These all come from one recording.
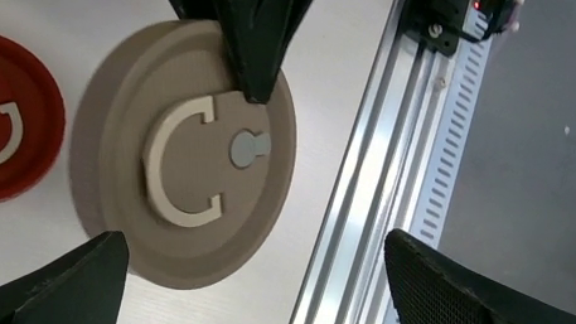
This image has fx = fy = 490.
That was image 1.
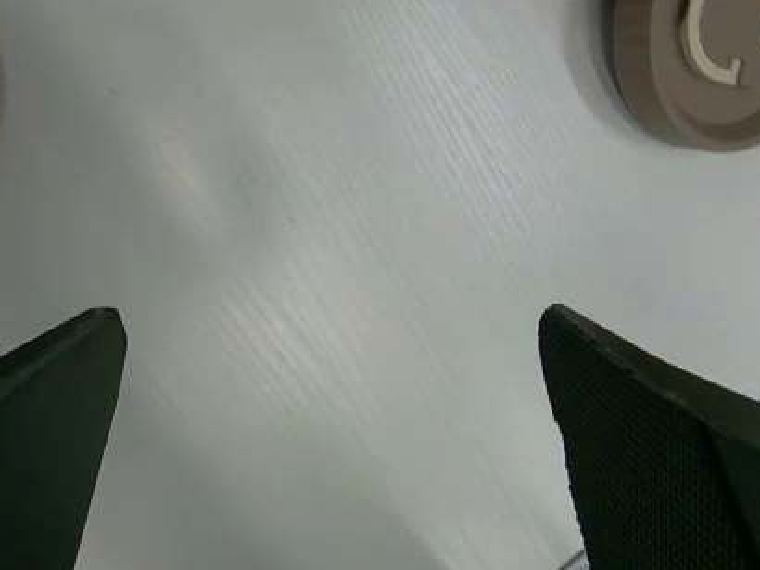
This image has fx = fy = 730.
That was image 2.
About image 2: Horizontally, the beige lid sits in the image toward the right.
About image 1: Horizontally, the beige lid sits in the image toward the left.
